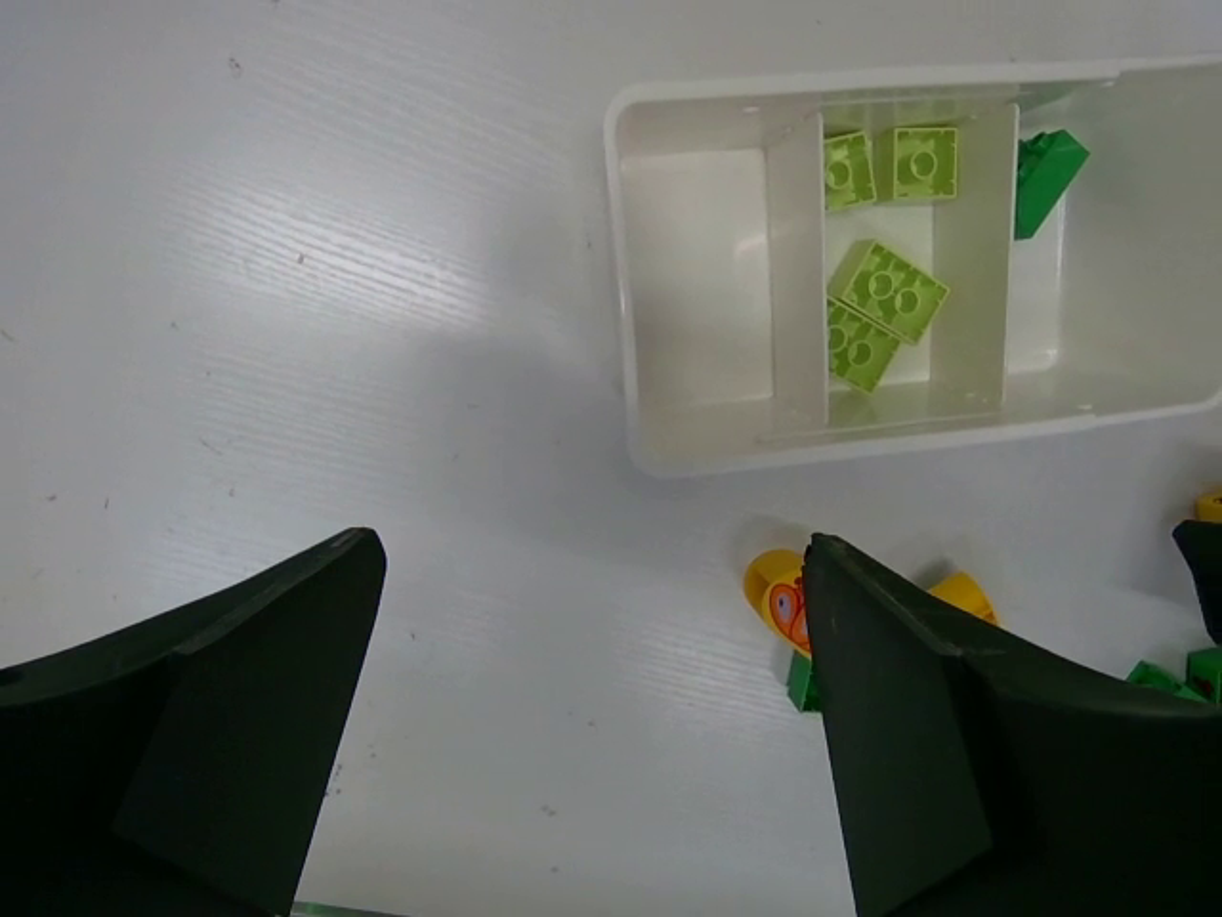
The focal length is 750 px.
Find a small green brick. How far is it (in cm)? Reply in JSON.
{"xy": [881, 285], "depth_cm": 36.2}
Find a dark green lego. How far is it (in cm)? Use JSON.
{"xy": [1054, 157], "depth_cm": 34.8}
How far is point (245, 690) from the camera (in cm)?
9.8
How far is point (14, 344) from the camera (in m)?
0.33
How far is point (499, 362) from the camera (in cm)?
36.6
